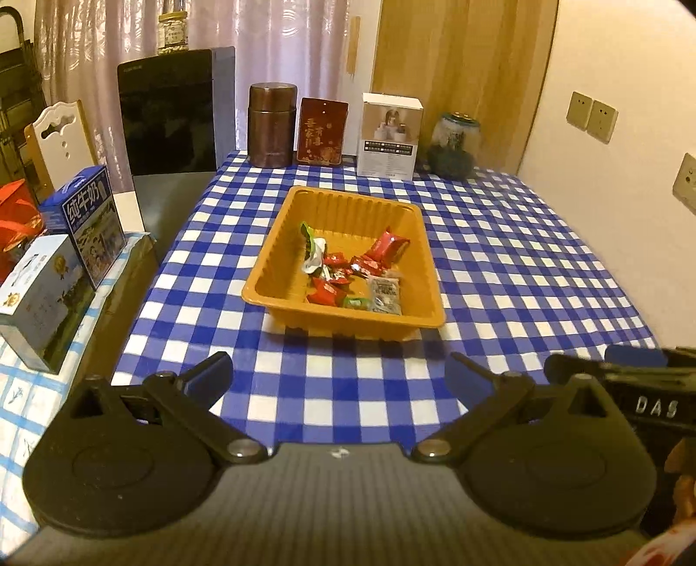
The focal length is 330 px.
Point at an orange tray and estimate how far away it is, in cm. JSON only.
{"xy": [351, 220], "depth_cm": 53.5}
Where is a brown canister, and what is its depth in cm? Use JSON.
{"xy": [272, 101], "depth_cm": 63.3}
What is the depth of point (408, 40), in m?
0.634
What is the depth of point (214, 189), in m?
0.619
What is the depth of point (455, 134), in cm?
70.4
